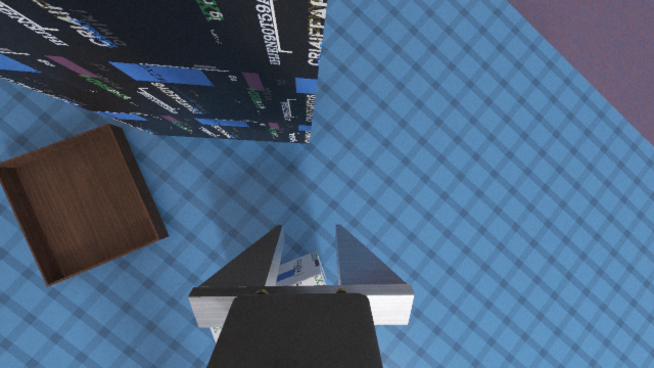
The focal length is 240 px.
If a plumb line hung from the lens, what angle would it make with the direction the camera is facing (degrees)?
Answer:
6
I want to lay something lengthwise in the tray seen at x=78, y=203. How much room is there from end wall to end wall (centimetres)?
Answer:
12
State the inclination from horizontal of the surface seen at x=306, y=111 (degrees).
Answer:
90
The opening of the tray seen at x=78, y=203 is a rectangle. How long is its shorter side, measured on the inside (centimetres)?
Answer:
10
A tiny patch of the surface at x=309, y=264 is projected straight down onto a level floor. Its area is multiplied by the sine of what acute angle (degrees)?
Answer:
0
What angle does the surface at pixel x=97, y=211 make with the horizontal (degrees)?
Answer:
0
